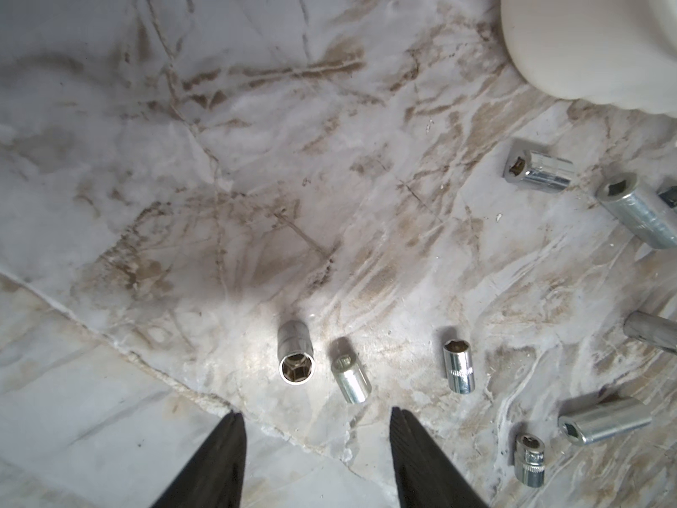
Input: Moving sideways at a steady speed, the short hex socket at (x=455, y=348) would exit the picture slowest by heading which way, left or right?
Output: left
Input: Turn the photo upside down with a half-turn. Is the cylindrical chrome socket at (x=641, y=321) then to the left or right of the short hex socket at (x=455, y=348)?
Output: left
Input: Which side of the image, left or right, is nearer to the cylindrical chrome socket at (x=641, y=321)?
Output: right
